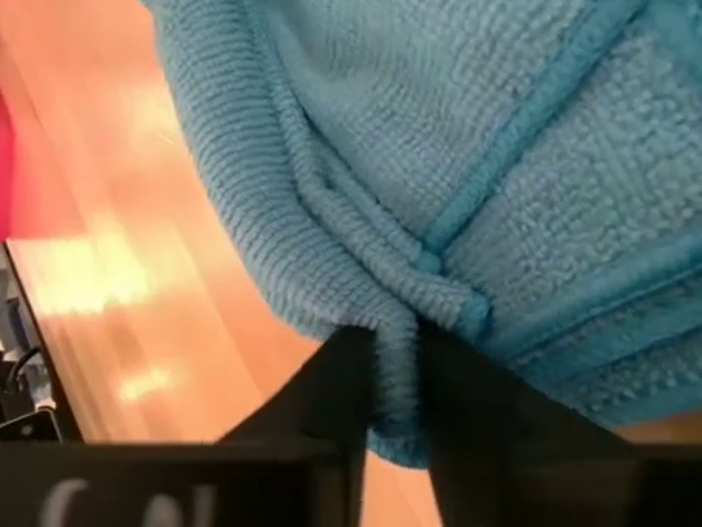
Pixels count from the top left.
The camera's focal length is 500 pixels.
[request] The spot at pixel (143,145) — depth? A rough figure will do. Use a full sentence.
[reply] The depth of the spot at pixel (143,145) is 20 centimetres.
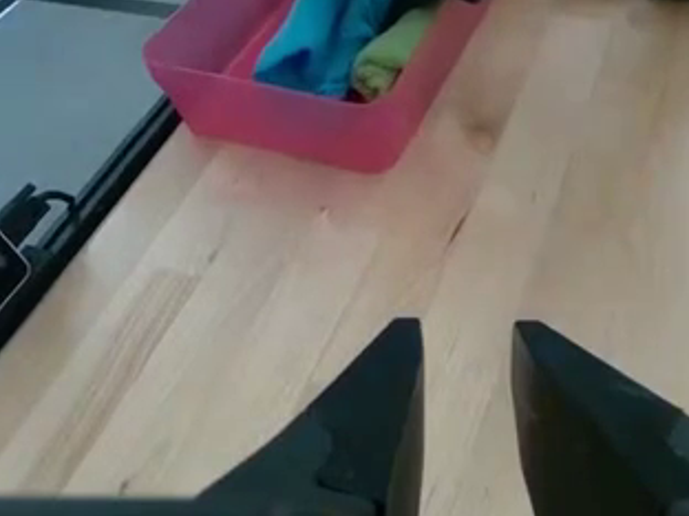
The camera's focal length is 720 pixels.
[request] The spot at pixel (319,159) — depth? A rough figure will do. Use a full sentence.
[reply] The depth of the spot at pixel (319,159) is 50 centimetres.
